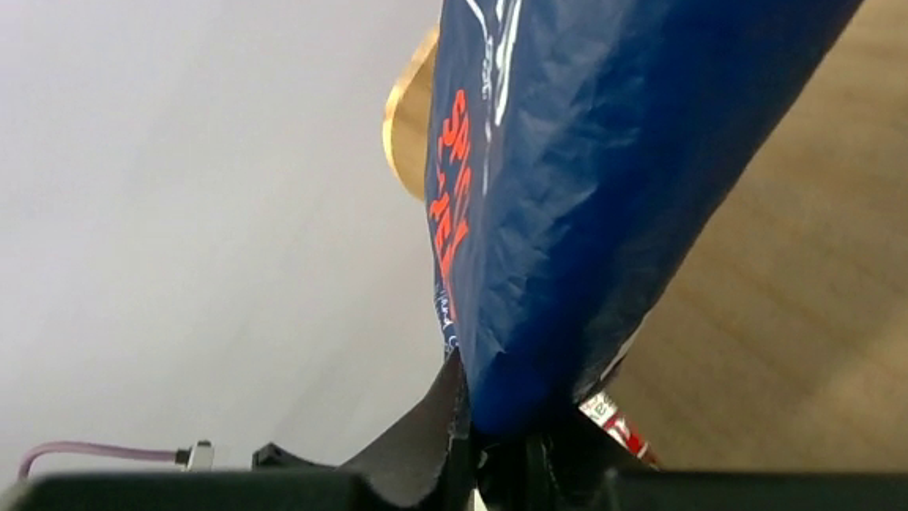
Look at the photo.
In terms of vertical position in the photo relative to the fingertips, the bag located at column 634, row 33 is further up.
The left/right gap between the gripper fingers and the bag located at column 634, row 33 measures 1.4 centimetres to the right.
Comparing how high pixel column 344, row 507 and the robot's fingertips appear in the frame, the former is lower.
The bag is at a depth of 5.8 centimetres.
